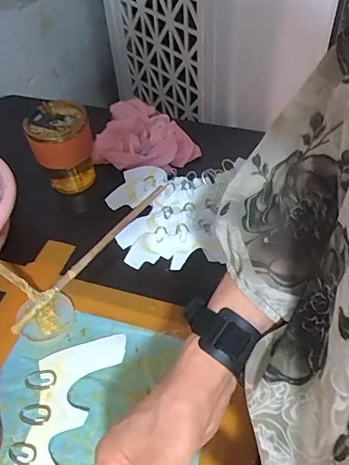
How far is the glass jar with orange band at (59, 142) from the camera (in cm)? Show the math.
Edges: (63, 100), (63, 194)
Real size: about 13.3 cm
Size in the image = 194 - 100 = 94 px
Focal length: about 430 px
Distance = focal length * real size / size in the image = 430 * 13.3 / 94 = 60.8 cm
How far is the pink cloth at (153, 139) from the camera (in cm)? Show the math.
Edges: (92, 151), (201, 152)
Real size: about 17.0 cm
Size in the image = sqrt((201 - 92)^2 + (152 - 151)^2) = 109 px
Distance = focal length * real size / size in the image = 430 * 17.0 / 109 = 67.1 cm
